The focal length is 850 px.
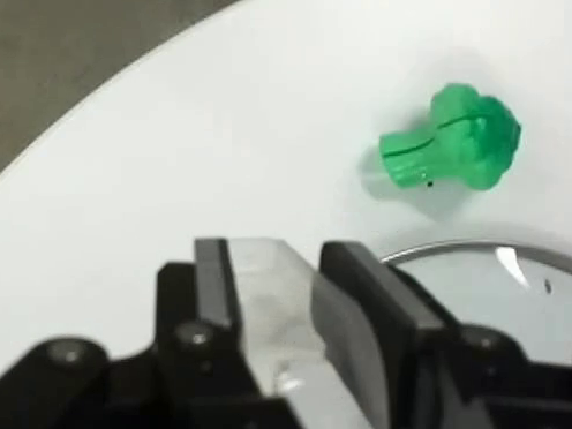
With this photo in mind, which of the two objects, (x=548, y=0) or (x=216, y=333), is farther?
(x=548, y=0)

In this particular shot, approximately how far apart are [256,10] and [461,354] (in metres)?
0.348

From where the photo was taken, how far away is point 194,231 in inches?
17.23

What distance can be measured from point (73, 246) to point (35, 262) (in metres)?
0.022

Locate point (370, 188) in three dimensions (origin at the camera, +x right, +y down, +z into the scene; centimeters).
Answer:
(4.2, -1.4, 45.3)

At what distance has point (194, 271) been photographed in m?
0.152

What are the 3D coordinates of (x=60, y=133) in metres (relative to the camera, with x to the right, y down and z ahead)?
(-0.118, -0.043, 0.432)

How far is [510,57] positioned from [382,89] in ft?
0.224

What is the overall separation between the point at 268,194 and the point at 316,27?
9.2 cm

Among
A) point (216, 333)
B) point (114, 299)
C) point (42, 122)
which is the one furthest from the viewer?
point (42, 122)

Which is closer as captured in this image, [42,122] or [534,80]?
[534,80]

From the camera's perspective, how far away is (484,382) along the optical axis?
124 millimetres

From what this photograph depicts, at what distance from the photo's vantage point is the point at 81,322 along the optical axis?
42.5 cm

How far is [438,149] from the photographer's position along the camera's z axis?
16.52 inches

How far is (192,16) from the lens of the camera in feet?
3.869

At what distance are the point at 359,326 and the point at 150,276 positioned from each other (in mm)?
283

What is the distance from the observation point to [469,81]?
466mm

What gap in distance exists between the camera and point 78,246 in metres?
0.428

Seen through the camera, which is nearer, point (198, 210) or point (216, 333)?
point (216, 333)

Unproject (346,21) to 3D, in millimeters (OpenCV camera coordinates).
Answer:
(30, -102, 459)

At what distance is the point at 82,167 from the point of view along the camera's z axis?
0.432 m

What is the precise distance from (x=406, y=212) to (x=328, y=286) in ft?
0.959

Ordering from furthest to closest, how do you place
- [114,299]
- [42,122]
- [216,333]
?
[42,122]
[114,299]
[216,333]
